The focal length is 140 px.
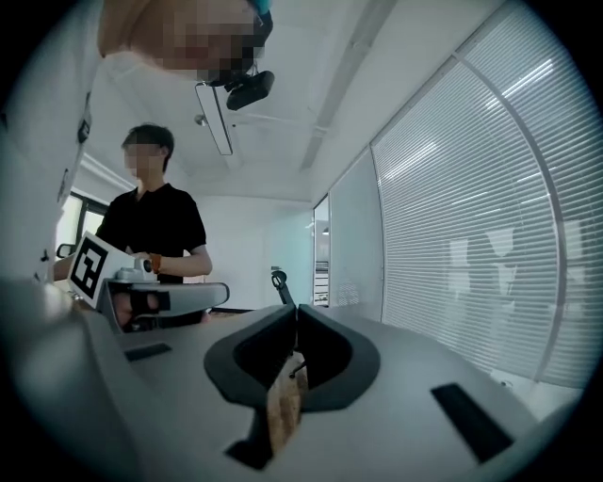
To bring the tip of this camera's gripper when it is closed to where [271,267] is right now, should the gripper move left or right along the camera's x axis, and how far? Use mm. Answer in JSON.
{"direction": "left", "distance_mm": 619}

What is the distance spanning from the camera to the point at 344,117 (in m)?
1.596

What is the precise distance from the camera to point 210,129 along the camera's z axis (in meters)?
1.347

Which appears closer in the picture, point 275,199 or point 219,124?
point 219,124

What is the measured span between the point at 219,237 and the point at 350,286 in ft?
8.727

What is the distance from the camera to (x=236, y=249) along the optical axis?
9.097 feet

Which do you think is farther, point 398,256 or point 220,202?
point 220,202

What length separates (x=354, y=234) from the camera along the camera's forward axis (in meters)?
1.518

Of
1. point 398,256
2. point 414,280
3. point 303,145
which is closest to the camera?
point 414,280

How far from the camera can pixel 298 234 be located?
10.048ft

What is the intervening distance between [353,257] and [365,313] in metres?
0.593

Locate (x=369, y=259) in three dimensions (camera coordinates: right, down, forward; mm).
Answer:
(636, 206, 1246)

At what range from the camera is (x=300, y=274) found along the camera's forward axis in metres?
2.944

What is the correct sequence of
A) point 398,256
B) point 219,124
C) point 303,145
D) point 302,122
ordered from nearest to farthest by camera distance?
1. point 398,256
2. point 219,124
3. point 302,122
4. point 303,145

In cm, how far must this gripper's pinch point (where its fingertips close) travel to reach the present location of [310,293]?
305.4

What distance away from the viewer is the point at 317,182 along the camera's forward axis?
9.290ft

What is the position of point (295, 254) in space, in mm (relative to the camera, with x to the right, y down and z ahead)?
(-143, 367, 2987)

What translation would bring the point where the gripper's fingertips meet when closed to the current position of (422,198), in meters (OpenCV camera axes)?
(0.774, -0.304, 0.618)

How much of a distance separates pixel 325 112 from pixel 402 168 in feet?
5.812

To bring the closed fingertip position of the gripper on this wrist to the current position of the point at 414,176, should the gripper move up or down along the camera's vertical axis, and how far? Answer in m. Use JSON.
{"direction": "up", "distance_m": 0.469}

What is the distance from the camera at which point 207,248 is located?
8.674 ft

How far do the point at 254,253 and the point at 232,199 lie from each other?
1.325 metres

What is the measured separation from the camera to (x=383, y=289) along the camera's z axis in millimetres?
1027

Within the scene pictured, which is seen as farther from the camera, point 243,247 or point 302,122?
point 243,247

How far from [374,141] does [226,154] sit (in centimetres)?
205.8

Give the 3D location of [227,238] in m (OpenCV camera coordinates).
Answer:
(-1.561, 0.025, 2.763)

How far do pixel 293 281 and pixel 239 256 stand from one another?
4.028ft
